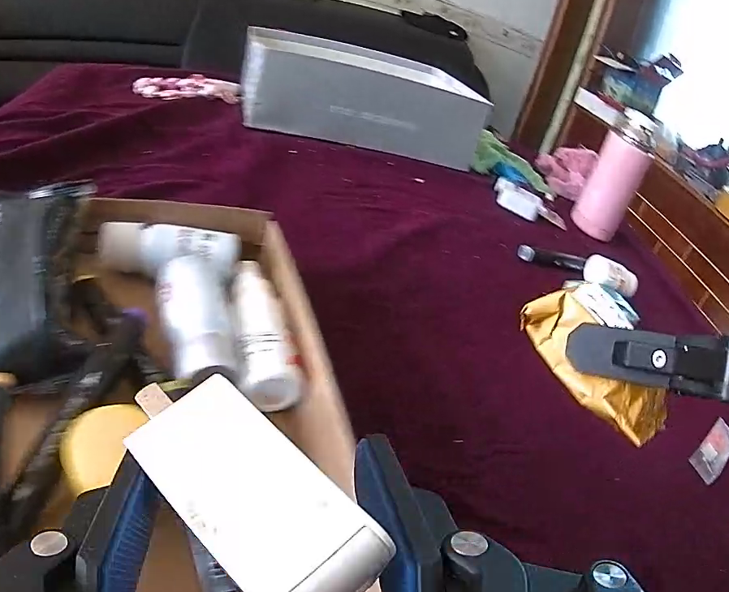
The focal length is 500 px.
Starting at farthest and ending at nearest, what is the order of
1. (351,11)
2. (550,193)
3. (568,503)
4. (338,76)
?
(351,11)
(550,193)
(338,76)
(568,503)

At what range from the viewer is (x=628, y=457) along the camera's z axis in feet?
0.973

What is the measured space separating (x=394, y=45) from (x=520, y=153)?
91.8 centimetres

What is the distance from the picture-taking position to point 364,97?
51.9cm

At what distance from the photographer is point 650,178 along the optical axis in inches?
45.16

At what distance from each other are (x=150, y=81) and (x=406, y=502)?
62.1cm

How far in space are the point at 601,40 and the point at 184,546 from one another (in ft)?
5.676

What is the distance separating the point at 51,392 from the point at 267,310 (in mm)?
111

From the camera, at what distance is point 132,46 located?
1.201 metres

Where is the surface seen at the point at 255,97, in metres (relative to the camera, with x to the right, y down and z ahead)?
(-0.108, -0.213, 0.491)

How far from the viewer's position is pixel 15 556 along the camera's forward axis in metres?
0.056

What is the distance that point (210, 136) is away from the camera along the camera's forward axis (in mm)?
462

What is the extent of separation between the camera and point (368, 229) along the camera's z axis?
407 millimetres

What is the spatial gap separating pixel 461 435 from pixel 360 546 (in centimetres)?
19.5

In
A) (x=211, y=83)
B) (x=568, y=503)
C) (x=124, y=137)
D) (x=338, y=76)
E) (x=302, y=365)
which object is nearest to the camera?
(x=302, y=365)

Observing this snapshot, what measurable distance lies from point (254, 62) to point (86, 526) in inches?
21.19

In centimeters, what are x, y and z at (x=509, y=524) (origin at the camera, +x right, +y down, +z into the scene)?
(7.7, 11.1, 22.4)

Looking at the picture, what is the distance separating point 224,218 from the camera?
0.944ft

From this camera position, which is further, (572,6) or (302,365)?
(572,6)

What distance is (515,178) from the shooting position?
25.14 inches

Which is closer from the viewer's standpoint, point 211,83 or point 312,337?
point 312,337

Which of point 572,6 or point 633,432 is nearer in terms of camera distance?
point 633,432

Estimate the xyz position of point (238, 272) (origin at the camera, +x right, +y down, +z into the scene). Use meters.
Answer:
(-0.069, -0.013, 0.268)
